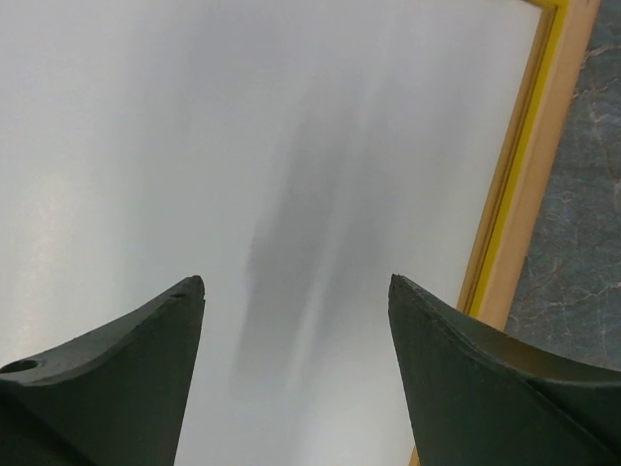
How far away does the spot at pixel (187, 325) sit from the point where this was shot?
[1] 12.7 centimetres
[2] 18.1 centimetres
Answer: [1]
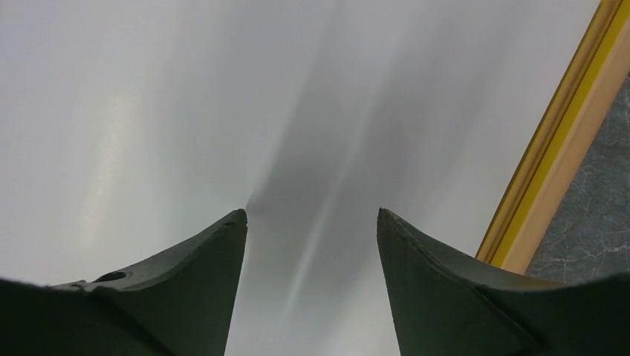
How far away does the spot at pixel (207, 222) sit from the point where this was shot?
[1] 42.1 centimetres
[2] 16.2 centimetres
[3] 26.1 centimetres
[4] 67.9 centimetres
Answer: [2]
